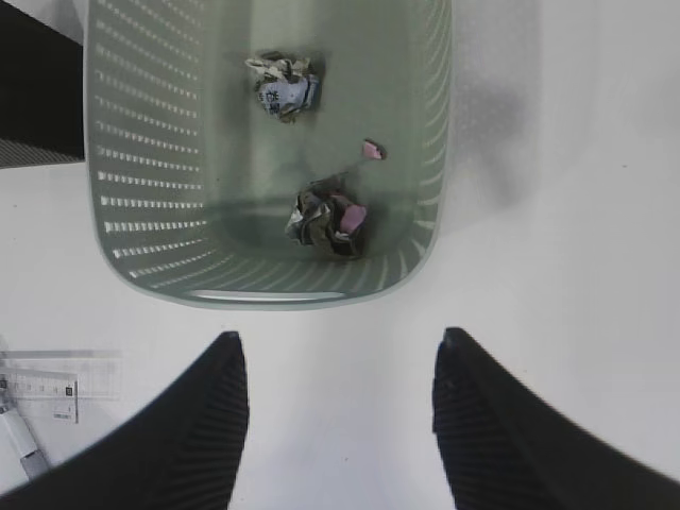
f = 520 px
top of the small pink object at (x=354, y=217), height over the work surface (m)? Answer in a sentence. Its top is 0.024 metres up.
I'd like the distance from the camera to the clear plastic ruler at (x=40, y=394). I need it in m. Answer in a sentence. I'd estimate 0.317 metres.
